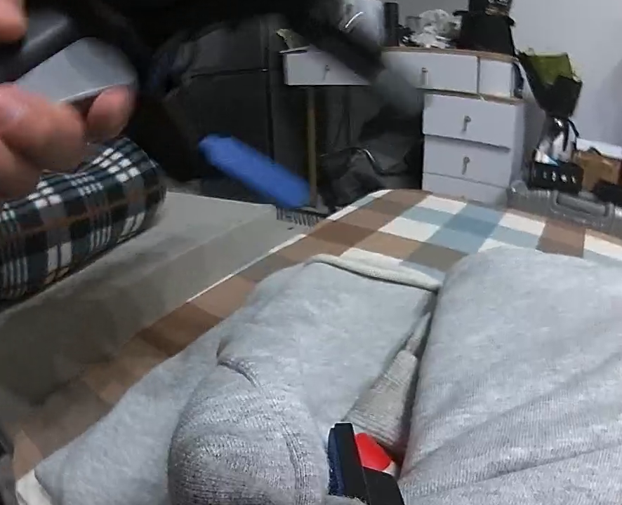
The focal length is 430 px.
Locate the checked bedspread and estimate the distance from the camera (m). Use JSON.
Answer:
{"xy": [427, 220], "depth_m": 0.572}

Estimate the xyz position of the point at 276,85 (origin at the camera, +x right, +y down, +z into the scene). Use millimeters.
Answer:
(-142, -732, 1791)

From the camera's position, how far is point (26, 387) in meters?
0.28

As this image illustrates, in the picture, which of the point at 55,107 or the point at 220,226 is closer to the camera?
the point at 55,107

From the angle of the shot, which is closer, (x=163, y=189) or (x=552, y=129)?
(x=163, y=189)

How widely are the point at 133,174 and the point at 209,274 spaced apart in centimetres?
12.9

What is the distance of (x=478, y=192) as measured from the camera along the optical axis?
1.51m

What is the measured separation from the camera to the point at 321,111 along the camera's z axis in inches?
75.13

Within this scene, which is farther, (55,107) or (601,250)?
(601,250)

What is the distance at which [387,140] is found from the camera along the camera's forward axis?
181.0cm

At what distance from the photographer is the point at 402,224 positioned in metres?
0.56

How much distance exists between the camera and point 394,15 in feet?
4.74

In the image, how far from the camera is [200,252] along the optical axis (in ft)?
1.36

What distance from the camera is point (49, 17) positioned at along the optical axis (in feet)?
0.39

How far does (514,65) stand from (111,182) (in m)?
1.48

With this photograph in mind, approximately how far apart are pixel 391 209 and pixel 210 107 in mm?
1614

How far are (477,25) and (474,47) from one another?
0.09 meters

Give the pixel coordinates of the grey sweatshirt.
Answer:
[554,344]

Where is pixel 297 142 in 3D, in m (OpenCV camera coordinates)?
(-0.061, -0.511, 1.966)
